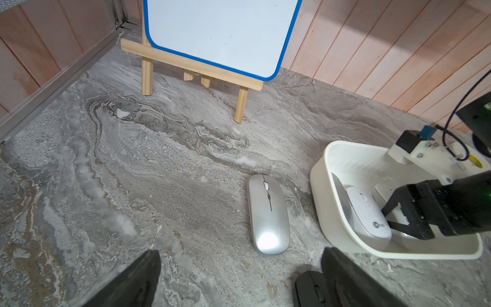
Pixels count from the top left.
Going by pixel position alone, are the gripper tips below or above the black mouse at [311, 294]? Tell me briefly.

In the shot, the gripper tips are above the black mouse at [311, 294].

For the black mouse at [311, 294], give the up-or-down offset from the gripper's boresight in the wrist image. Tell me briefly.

14.0 cm down relative to the gripper axis.

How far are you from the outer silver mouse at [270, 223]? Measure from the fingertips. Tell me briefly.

Something like 14.5 cm.

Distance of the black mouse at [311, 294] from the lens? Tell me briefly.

20.3 cm from the camera.

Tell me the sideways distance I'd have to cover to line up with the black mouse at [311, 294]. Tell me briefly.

8.3 cm to the right, roughly.

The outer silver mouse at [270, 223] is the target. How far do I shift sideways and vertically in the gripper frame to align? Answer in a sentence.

Go 3.9 cm to the right and 9.1 cm down.

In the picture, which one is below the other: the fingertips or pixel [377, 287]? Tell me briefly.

In the picture, pixel [377, 287] is below the fingertips.

